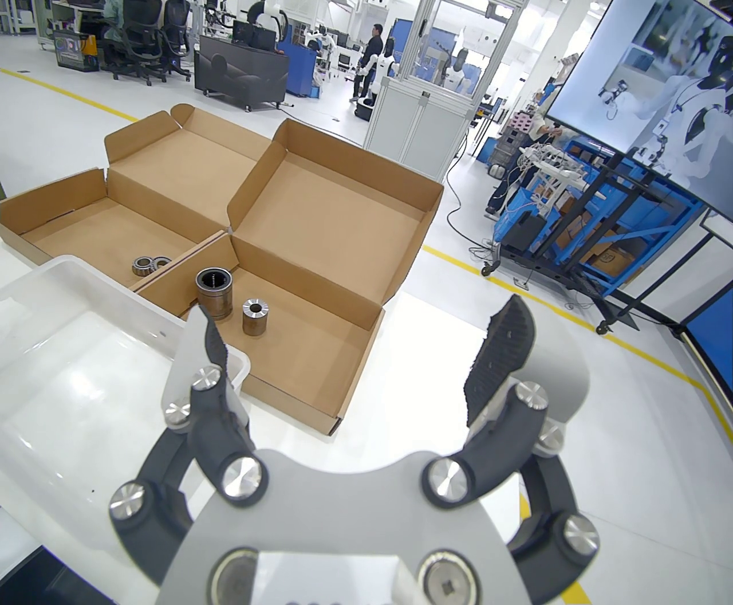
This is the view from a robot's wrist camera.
The point at (129, 89) has a depth from the camera of 2.51 m.
Compared with the point at (106, 364), the point at (601, 112) is farther from the lens by 0.99 m.
Between the point at (510, 139) and the point at (312, 409), the nearer to the camera turns out to be the point at (312, 409).
Seen from the camera, the point at (471, 190) lies at a depth of 3.28 m.
The point at (99, 405) lies at roughly 0.31 m from the camera.
